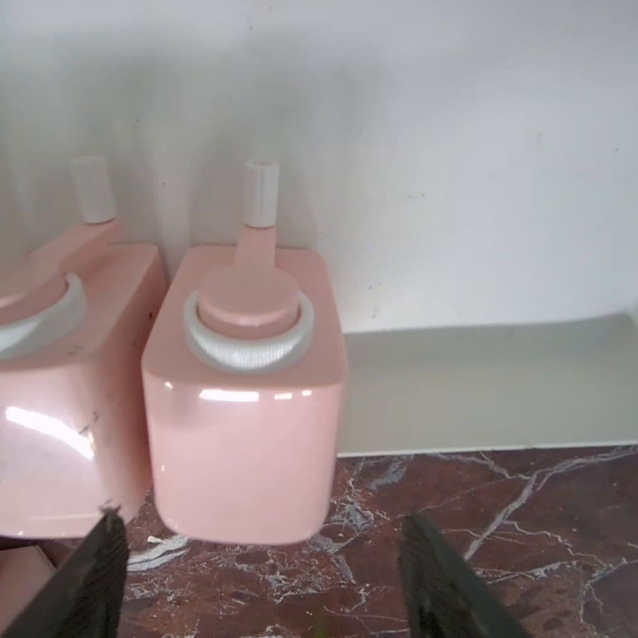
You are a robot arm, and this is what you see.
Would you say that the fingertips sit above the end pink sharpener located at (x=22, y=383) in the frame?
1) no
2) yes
1
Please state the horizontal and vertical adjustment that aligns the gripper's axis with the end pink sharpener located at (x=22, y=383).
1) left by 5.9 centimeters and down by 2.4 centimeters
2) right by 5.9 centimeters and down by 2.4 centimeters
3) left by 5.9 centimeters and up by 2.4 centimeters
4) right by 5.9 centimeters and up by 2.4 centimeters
3
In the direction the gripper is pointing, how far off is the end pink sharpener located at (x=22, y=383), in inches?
0.8 inches
